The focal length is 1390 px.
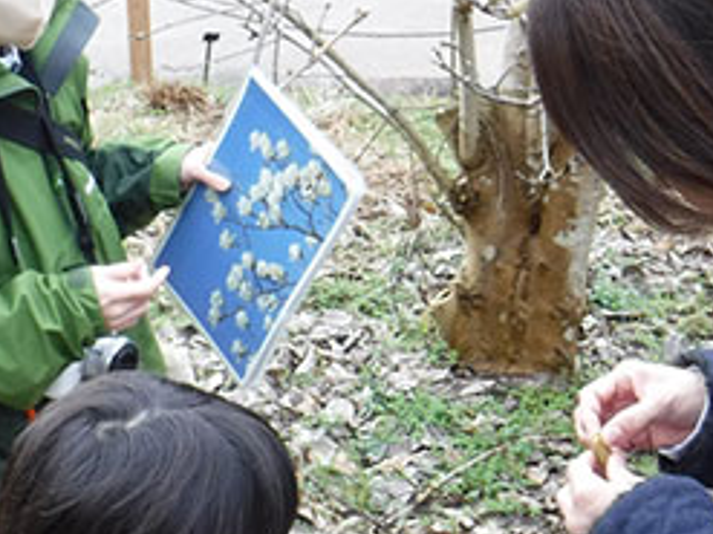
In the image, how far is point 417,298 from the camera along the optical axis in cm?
555

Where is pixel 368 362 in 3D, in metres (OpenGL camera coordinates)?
(0.04, -0.35, -5.06)

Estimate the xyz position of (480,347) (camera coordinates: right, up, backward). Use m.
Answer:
(0.43, -0.28, -4.82)

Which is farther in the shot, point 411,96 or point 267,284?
point 411,96

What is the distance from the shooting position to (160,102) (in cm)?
866

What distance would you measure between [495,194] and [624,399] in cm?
268

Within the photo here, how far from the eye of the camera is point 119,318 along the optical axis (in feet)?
8.12

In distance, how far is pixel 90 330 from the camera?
2433 mm

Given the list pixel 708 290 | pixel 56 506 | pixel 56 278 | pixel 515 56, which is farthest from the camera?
pixel 708 290

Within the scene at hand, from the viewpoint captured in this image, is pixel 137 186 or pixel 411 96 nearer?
pixel 137 186

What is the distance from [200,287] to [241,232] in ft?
0.51

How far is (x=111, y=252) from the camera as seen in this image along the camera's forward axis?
277 cm

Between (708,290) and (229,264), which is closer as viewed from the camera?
(229,264)

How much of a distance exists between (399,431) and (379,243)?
1693mm

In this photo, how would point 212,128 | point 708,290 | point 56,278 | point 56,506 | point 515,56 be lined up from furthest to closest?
point 212,128, point 708,290, point 515,56, point 56,278, point 56,506

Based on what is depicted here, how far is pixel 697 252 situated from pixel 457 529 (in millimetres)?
2446

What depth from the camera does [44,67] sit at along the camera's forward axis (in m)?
2.65

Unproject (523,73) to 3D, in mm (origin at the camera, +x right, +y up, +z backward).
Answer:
(519, 596, -4388)

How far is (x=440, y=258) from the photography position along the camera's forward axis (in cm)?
595

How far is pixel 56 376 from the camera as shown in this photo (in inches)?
97.3

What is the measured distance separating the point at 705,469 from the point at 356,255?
4.27 meters

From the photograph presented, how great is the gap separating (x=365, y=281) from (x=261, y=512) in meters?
4.08

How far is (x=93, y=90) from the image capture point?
9.28m
